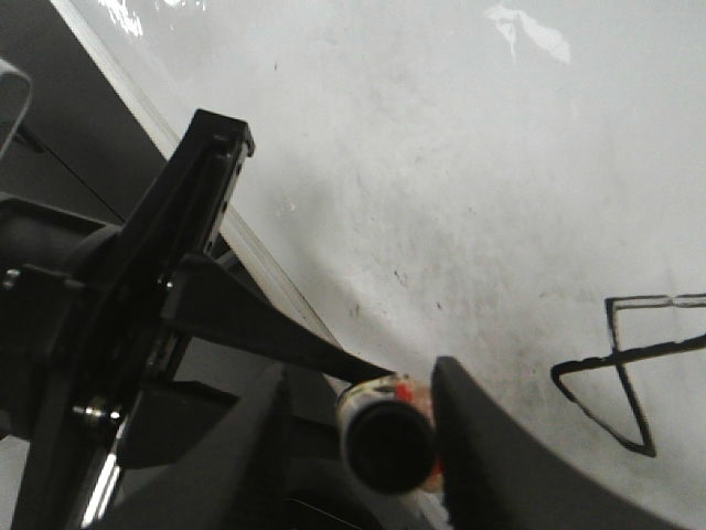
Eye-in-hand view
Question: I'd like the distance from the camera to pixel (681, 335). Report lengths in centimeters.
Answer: The depth is 16 centimeters.

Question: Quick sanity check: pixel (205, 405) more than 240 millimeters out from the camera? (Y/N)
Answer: N

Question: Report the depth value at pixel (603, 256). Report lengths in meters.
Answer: Maybe 0.18 meters.

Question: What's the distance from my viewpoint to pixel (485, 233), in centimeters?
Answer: It's 21 centimeters away.

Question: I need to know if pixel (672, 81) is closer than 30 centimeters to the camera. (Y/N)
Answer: Y

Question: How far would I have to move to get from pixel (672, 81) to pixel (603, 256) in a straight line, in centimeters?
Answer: It comes to 6 centimeters.

